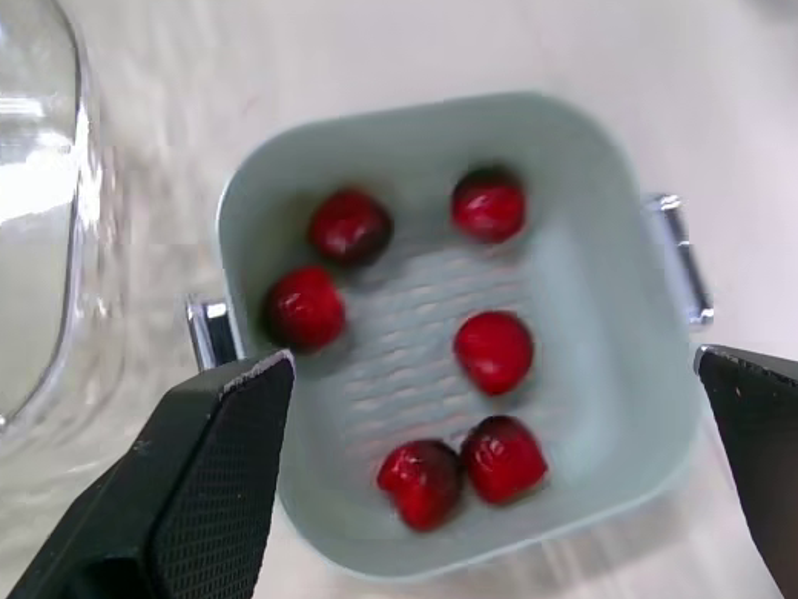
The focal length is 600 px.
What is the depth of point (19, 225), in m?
0.223
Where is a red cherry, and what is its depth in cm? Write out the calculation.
Pixel: (493, 341)
Edges: (466, 321), (522, 377)
Size in the image = √((522 − 466)² + (377 − 321)²) = 79 px
True size ≈ 3.2 cm
Depth = focal length × true size / size in the image = 600 × 3.2 / 79 = 24.3 cm
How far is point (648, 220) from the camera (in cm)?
21.3
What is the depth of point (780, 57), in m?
0.322
